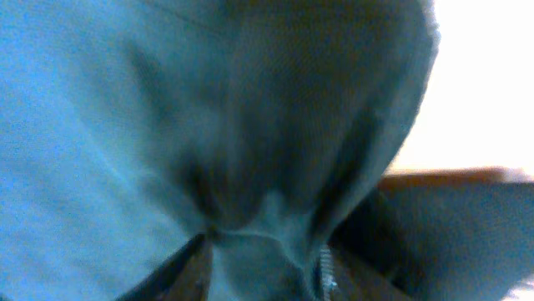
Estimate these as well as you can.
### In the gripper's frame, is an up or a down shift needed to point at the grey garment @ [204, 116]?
up

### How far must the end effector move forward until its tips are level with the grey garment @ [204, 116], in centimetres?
around 2.3 centimetres

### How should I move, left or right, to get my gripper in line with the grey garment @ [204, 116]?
left

